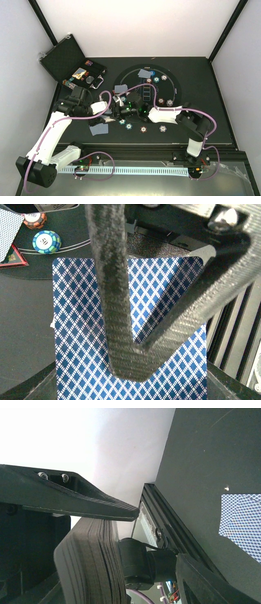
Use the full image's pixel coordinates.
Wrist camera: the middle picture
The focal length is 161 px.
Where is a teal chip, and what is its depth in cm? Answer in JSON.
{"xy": [46, 241], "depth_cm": 26.8}
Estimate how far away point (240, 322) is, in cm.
26.1
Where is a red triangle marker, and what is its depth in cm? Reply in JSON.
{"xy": [12, 257], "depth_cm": 27.0}
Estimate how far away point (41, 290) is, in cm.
27.1
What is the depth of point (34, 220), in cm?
26.9
